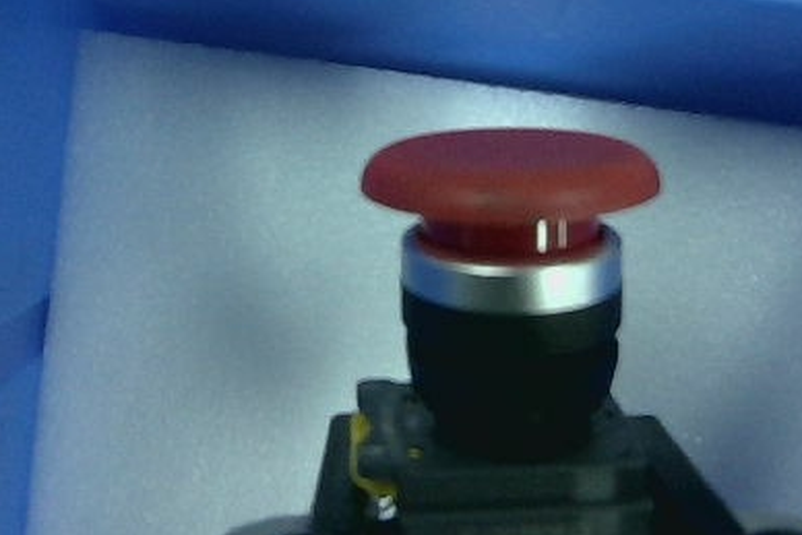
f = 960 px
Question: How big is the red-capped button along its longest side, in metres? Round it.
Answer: 0.04m.

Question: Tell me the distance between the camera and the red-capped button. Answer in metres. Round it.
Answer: 0.13m.

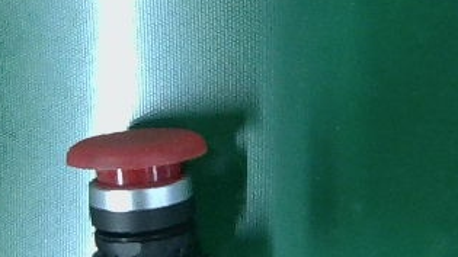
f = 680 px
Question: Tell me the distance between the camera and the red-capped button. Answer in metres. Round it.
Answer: 0.18m.

